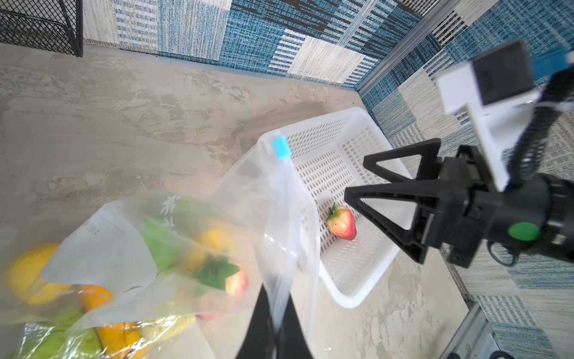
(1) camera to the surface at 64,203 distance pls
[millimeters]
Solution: 257 mm from the camera.
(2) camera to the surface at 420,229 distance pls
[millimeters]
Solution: 165 mm from the camera.
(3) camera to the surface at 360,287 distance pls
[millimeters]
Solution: 279 mm from the camera.
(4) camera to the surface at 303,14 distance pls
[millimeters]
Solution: 474 mm from the camera.
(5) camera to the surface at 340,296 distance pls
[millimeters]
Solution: 238 mm from the camera.
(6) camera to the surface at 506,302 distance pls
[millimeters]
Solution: 533 mm from the camera.
